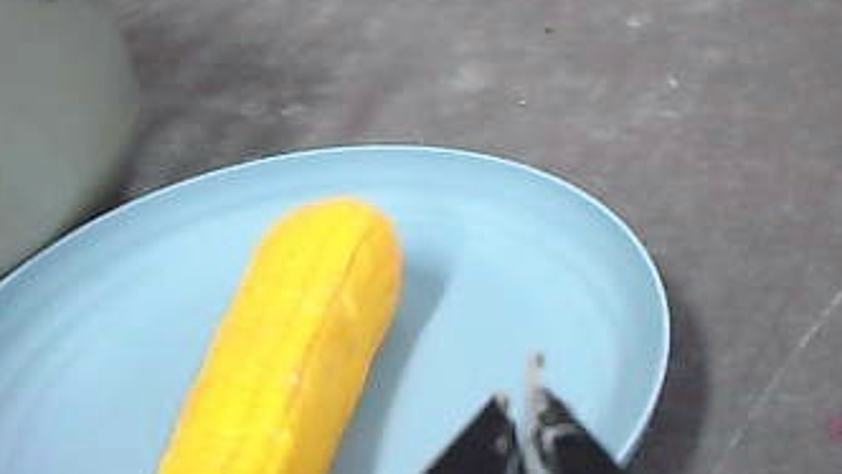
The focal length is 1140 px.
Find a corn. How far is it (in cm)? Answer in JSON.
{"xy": [242, 472], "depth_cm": 25.4}
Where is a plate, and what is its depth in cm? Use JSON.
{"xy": [39, 419], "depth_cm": 31.5}
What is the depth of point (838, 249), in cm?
35.9
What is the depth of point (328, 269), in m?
0.309
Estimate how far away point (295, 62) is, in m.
0.519
